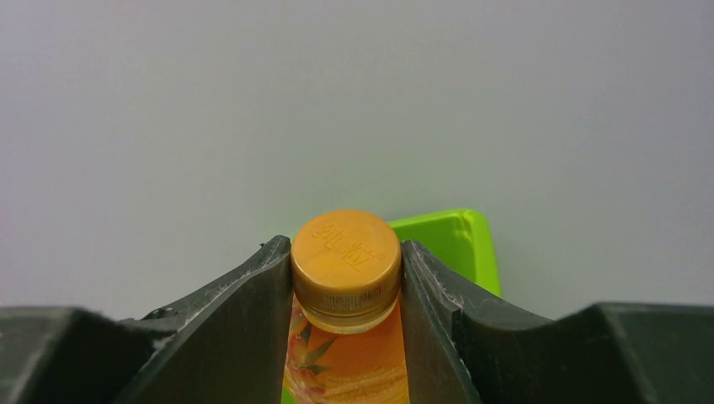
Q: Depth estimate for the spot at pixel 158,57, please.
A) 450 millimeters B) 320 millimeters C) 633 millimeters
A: A
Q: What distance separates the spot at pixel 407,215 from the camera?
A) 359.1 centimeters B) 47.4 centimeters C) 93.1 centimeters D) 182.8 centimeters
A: B
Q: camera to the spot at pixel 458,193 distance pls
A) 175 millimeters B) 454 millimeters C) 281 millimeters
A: B
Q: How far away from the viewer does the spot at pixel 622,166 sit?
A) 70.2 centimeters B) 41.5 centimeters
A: B
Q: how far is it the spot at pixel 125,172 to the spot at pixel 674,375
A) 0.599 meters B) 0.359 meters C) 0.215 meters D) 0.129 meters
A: A
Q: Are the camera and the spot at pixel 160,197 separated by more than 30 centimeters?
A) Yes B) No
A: A
